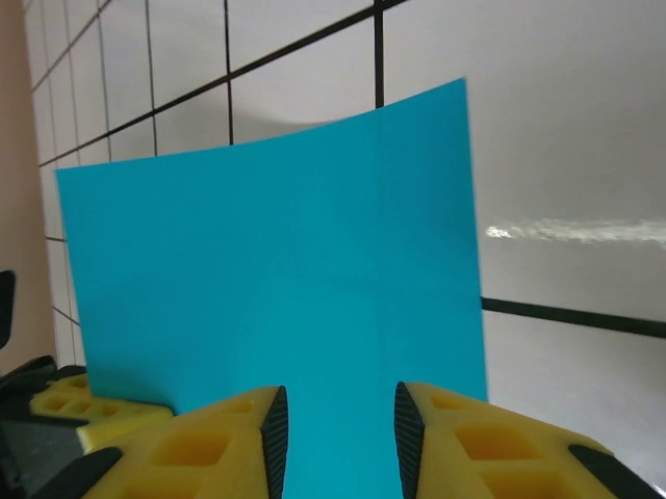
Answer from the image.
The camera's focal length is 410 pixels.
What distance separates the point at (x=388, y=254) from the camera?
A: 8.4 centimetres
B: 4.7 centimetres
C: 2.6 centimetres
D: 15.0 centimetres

D: 15.0 centimetres

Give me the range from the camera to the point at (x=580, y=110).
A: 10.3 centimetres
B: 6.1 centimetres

A: 10.3 centimetres

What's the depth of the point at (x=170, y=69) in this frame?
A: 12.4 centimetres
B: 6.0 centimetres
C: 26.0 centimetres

C: 26.0 centimetres

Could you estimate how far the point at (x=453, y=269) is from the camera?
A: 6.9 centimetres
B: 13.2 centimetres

B: 13.2 centimetres

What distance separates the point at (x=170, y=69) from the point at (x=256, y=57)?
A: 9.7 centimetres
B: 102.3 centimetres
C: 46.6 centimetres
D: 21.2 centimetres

A: 9.7 centimetres

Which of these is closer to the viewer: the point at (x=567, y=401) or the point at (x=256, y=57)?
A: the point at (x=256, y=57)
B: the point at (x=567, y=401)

B: the point at (x=567, y=401)

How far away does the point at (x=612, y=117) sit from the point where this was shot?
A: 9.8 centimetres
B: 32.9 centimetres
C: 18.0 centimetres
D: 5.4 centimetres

A: 9.8 centimetres

